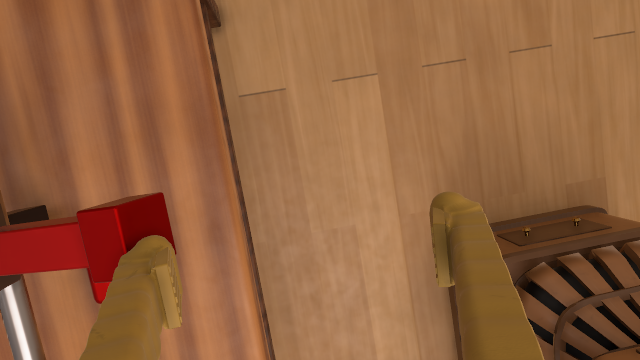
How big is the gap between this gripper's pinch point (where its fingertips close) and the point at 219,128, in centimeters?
25.4

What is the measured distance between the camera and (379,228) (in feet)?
4.18

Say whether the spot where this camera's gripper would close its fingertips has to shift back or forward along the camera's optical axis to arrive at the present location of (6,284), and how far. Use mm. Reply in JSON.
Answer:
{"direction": "forward", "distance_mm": 57}

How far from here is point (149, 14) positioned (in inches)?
16.50

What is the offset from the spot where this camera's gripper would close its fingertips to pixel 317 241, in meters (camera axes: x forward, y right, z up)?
(1.031, 0.001, -0.153)

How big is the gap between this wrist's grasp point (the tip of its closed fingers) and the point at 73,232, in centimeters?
13.3

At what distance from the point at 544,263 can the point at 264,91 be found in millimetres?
859

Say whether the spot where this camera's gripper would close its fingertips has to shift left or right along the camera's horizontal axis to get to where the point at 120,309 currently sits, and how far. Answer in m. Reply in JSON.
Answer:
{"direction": "left", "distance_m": 0.066}

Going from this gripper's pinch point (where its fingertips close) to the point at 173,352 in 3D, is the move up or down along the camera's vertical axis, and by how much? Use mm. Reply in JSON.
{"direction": "down", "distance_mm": 157}

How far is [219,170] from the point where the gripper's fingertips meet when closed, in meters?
0.24

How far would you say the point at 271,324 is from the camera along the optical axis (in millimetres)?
1276

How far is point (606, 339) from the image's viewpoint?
82.5 centimetres

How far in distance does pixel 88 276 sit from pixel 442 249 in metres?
0.38

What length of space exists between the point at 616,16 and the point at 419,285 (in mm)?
1050

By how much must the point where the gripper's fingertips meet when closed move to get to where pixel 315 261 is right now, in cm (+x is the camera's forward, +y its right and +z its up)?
(103.7, -0.6, -21.7)

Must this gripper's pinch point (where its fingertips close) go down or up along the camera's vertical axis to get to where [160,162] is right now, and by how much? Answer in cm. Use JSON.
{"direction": "up", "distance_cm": 5.7}

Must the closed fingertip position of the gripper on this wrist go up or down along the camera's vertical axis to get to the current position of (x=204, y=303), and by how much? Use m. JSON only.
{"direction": "down", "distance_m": 0.101}

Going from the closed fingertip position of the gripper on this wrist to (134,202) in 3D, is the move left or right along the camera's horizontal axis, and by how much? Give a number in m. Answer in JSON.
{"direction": "left", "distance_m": 0.096}

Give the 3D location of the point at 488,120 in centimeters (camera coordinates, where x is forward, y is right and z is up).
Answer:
(127.1, 52.8, 18.6)

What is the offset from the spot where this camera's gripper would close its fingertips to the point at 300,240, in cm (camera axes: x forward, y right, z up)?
(102.5, -5.2, -14.9)
